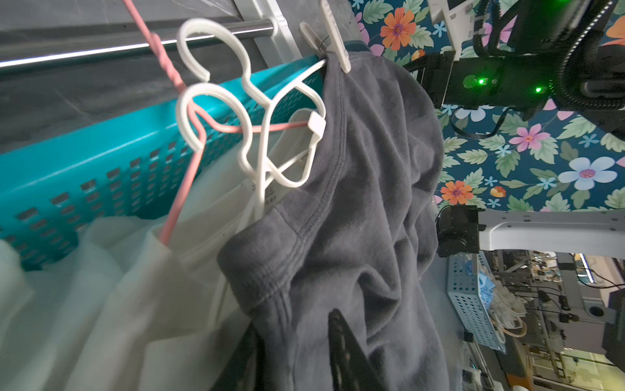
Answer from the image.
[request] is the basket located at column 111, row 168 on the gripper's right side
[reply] No.
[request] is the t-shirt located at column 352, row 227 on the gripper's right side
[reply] Yes.
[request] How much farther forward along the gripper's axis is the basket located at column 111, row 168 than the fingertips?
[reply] 3.5 cm.
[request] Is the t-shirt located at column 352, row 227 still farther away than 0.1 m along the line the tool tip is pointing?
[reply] No.
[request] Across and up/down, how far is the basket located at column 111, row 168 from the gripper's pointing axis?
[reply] 8.9 cm left, then 5.3 cm up.
